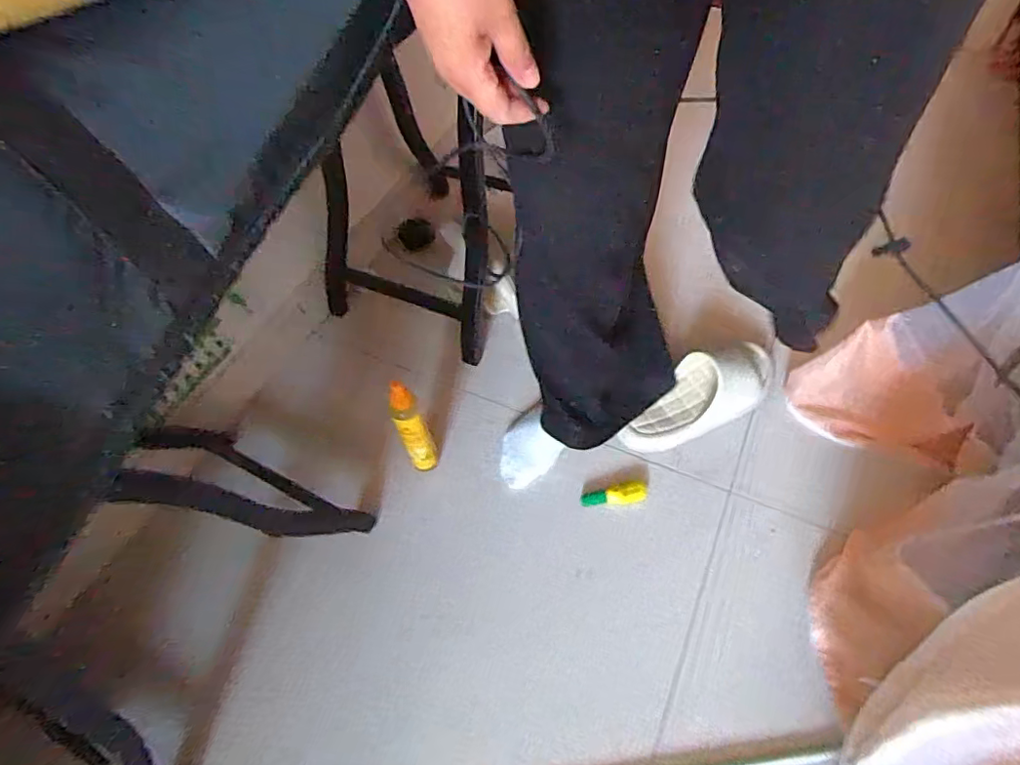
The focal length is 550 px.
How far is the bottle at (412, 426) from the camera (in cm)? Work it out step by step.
Opposite edges: (391, 382), (431, 470)
Real size across the line of sight ≈ 13.8 cm
Size in pixels = √((431 − 391)² + (470 − 382)²) = 97 px
Distance from the camera = focal length × real size / size in pixels = 550 × 13.8 / 97 = 78.2 cm
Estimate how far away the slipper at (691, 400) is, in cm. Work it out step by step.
Opposite edges: (617, 435), (771, 358)
Real size across the line of sight ≈ 27.1 cm
Size in pixels = √((771 − 617)² + (435 − 358)²) = 172 px
Distance from the camera = focal length × real size / size in pixels = 550 × 27.1 / 172 = 86.7 cm
